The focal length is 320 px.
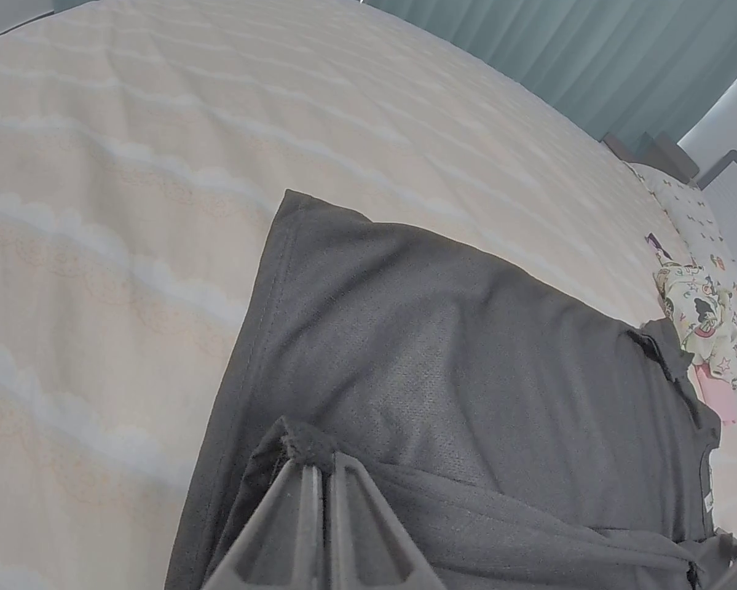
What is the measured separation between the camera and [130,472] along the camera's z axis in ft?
0.300

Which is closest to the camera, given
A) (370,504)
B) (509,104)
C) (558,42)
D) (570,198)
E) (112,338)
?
(370,504)

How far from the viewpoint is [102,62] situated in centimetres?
20.4

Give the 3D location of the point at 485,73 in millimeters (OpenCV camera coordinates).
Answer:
(342, -609, 772)

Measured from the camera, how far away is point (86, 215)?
0.129m

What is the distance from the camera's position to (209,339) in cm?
13.3

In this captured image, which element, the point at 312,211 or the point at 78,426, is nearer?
the point at 78,426

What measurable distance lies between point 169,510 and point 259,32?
0.529 metres

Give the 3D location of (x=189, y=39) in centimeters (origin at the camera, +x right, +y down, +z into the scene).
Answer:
(-20.4, -31.2, 28.2)

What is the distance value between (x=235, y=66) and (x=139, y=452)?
1.161 feet

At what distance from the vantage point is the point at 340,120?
27.8 centimetres

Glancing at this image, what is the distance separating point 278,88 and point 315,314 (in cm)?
25.0

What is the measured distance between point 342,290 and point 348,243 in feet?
0.098

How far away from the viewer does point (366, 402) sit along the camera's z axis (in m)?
0.143

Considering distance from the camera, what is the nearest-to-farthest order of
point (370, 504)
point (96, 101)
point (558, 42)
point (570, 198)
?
point (370, 504) < point (96, 101) < point (570, 198) < point (558, 42)

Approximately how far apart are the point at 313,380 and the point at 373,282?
66 millimetres

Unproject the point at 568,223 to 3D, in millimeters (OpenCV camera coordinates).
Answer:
(264, -93, 386)

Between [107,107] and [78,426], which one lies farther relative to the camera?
[107,107]

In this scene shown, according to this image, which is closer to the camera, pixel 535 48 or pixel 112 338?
pixel 112 338

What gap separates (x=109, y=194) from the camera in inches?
5.58

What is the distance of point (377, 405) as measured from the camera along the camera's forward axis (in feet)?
0.473

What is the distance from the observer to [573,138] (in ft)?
2.640

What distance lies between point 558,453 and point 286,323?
0.186m
